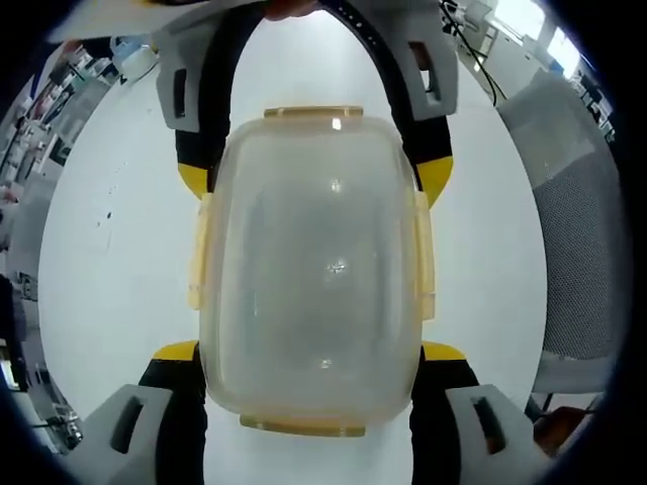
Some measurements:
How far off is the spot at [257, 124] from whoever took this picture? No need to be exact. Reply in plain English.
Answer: Estimated at 12 centimeters.
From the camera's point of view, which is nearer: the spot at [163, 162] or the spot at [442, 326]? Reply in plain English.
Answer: The nearer one is the spot at [442, 326].
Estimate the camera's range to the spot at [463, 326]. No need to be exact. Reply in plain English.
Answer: The spot at [463, 326] sits about 14 centimeters away.
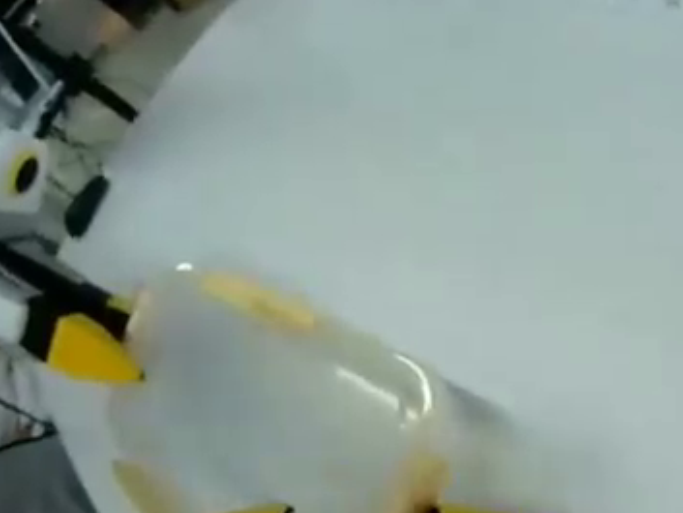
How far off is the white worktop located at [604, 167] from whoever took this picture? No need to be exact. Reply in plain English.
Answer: Estimated at 19 centimeters.
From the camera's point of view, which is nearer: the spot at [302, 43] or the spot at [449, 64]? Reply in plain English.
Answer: The nearer one is the spot at [449, 64].
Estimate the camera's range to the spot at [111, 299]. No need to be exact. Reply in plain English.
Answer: The spot at [111, 299] sits about 24 centimeters away.
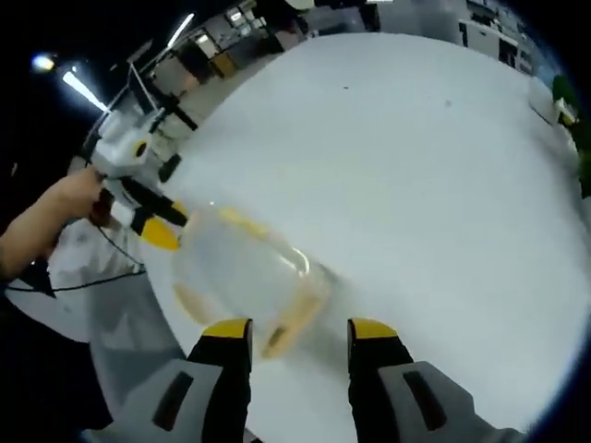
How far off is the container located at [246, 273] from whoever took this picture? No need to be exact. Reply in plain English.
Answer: Estimated at 24 centimeters.
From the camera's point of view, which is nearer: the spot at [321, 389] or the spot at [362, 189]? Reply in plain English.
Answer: The nearer one is the spot at [321, 389].
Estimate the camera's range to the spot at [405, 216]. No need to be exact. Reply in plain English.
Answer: The spot at [405, 216] sits about 19 centimeters away.
